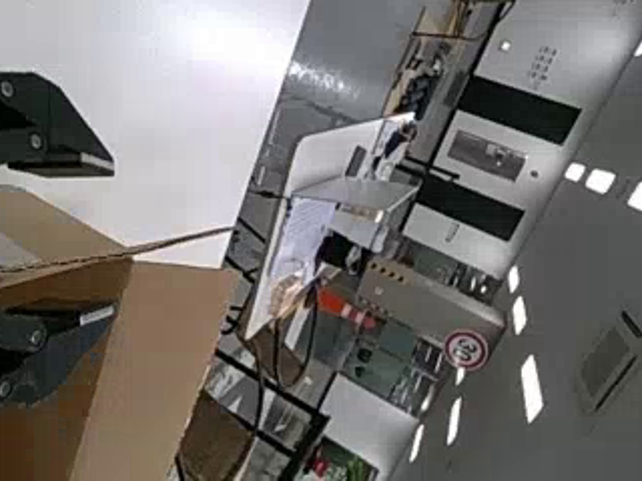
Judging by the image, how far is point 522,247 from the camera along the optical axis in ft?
32.627

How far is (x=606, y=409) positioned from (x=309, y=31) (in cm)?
355.4

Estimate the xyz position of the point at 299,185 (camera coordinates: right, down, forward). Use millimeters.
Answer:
(-54, -136, 1067)

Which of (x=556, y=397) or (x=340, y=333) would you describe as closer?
(x=556, y=397)

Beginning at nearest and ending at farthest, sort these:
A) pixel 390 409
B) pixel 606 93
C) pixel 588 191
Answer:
pixel 588 191
pixel 606 93
pixel 390 409

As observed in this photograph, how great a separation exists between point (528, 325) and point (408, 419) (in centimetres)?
521.4

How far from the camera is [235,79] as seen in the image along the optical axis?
432mm

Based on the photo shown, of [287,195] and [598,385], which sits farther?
[598,385]

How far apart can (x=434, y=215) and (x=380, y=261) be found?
2.649m

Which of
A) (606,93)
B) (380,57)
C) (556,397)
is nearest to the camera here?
(380,57)

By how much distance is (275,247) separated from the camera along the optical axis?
1.080m

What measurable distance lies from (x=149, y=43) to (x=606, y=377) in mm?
4396

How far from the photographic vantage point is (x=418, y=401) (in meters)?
10.878

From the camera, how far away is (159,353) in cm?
22.9

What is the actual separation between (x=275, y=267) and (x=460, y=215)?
9.830 meters

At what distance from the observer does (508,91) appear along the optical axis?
9.435m

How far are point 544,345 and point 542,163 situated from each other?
5317 mm

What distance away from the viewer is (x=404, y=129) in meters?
1.784

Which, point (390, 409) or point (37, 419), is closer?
point (37, 419)

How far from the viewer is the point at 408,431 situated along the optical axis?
34.015 ft

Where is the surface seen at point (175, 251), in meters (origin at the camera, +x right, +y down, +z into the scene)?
(-0.163, 0.012, 0.476)

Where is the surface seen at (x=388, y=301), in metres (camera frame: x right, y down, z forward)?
(1.270, 1.176, 8.468)

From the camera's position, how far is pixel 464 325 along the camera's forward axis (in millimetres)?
8043
